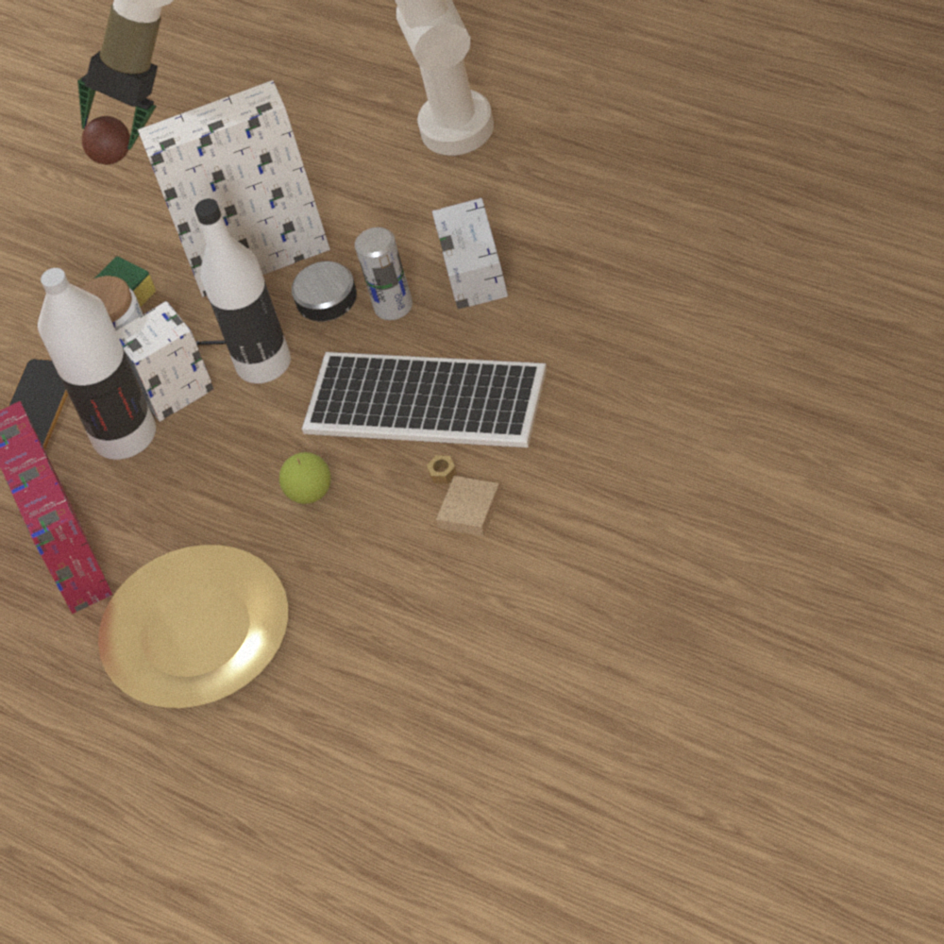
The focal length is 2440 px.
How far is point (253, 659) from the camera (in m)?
2.958
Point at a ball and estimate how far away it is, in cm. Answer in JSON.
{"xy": [106, 140], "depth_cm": 325.2}
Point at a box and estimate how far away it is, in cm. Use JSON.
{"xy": [164, 361], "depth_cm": 316.3}
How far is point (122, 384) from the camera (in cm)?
311.2
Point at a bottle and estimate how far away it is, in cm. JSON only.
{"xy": [241, 301], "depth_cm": 311.6}
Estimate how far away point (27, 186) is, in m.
3.550
